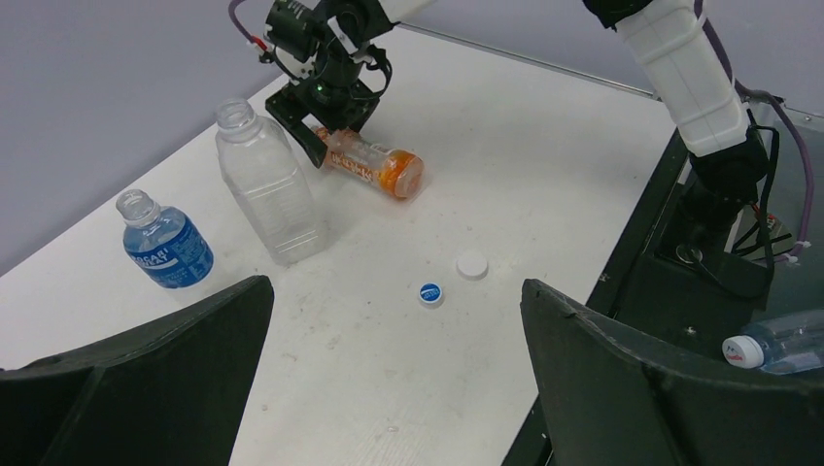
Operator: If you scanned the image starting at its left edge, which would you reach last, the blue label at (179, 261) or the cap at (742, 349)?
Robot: The cap.
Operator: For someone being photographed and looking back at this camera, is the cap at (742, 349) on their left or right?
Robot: Left.
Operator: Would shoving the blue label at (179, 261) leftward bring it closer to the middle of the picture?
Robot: No.
